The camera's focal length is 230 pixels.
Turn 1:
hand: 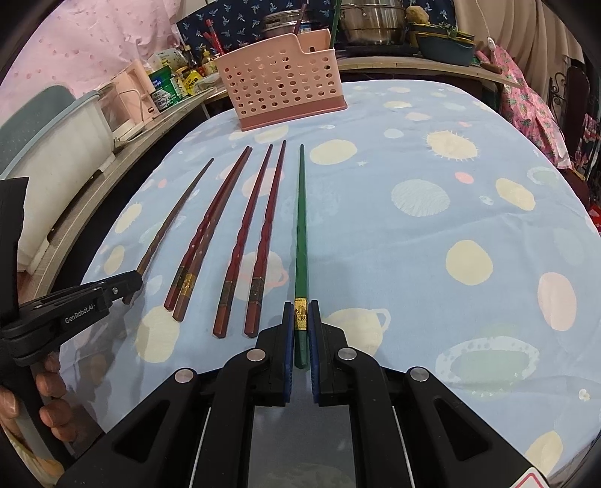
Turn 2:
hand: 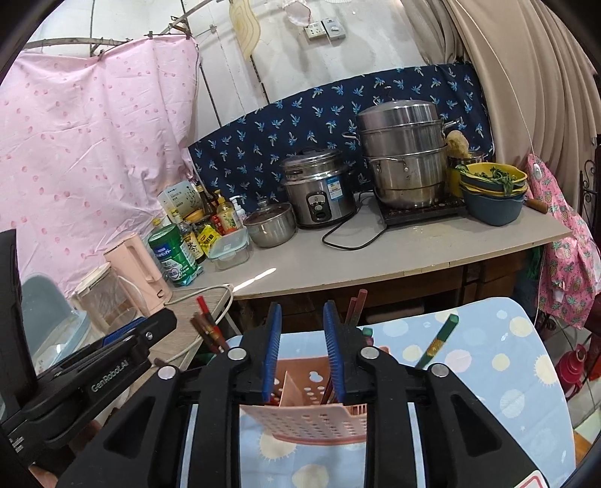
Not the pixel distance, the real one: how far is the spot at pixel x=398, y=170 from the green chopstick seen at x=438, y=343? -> I'd say 57.9 centimetres.
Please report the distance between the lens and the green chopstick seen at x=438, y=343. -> 13.0 centimetres or so.
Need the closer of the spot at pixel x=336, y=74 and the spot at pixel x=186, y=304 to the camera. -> The spot at pixel x=186, y=304, by the look of it.
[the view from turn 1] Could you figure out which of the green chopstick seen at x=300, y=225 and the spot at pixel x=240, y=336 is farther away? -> The green chopstick seen at x=300, y=225 is the more distant one.
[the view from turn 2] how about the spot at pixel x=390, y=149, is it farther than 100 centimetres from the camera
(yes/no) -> no
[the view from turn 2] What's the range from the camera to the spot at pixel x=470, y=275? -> Maybe 60.6 centimetres.
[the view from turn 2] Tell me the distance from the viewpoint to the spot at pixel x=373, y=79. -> That's 73.7 centimetres.
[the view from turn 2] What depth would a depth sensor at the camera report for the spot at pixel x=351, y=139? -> It's roughly 90.1 centimetres from the lens.
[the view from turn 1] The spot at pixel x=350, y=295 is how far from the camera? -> Somewhere near 13.6 centimetres.
